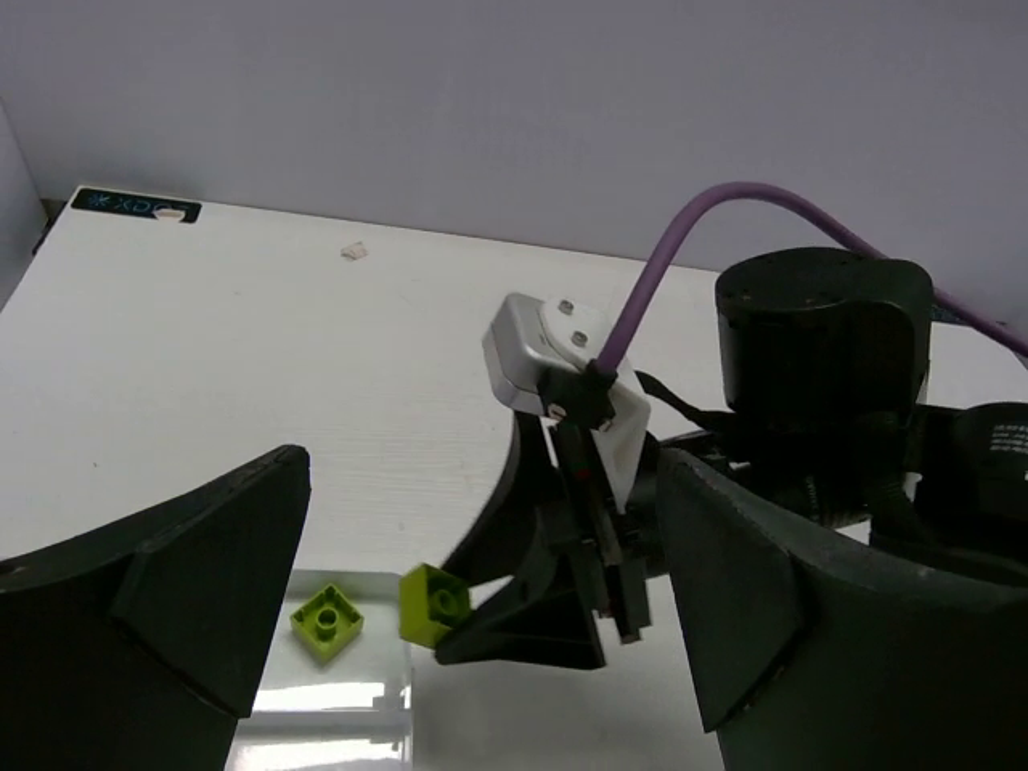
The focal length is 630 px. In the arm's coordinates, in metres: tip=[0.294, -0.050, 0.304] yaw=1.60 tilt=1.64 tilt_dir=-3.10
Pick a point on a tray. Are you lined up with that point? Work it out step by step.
Tray: at (341, 713)
Going straight down, the gripper lands at: (369, 762)
Offset right in the image ~ -0.020 m
Offset up in the image ~ 0.023 m
Image right, in the arm's axes = (cos(yaw), sin(yaw)) = (cos(1.60), sin(1.60)) = (-0.029, 1.000)
Image up, in the arm's axes = (-sin(yaw), cos(yaw)) = (-1.000, -0.029)
Move = offset right * image right + offset up * image up = -0.020 * (-0.029, 1.000) + 0.023 * (-1.000, -0.029) = (-0.022, -0.021) m
Target = tip + move = (0.294, -0.050) + (-0.022, -0.021) = (0.272, -0.071) m
Distance to move = sqrt((-0.022)**2 + (-0.021)**2) = 0.030 m
Lined up (within 0.02 m)? 0.030 >= 0.02, so no
